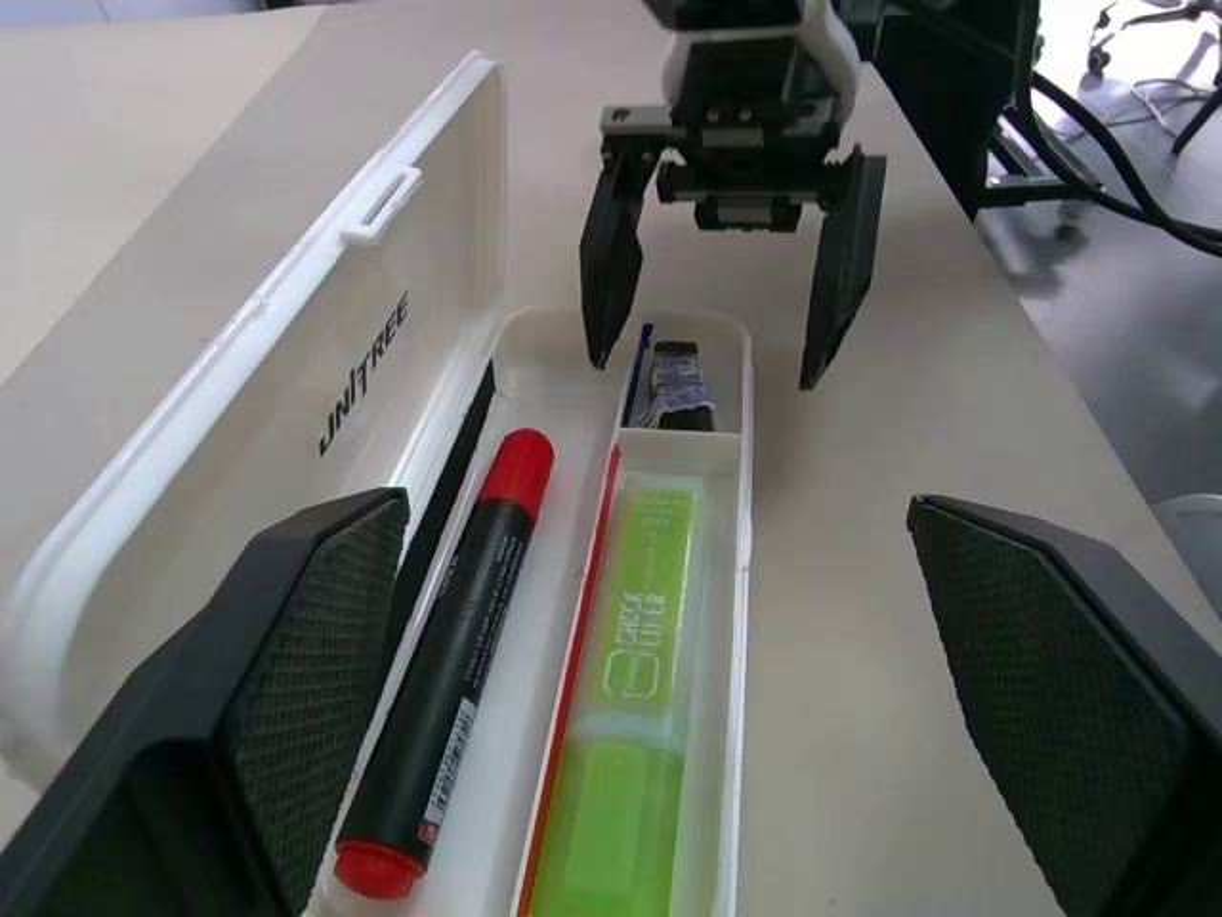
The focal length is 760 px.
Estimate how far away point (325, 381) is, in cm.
14.5
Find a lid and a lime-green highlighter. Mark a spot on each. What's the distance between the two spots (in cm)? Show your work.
Lid: pixel (333, 390), depth ≈ 14.9 cm
Lime-green highlighter: pixel (613, 812), depth ≈ 13.6 cm
Gap in the image plane ≈ 9.5 cm
Depth gap = 14.9 - 13.6 = 1.3 cm
Total distance = √(gap in the image plane² + depth gap²) = √(9.5² + 1.3²) = 9.6 cm
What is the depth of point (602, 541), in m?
0.19
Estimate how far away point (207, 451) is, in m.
0.10
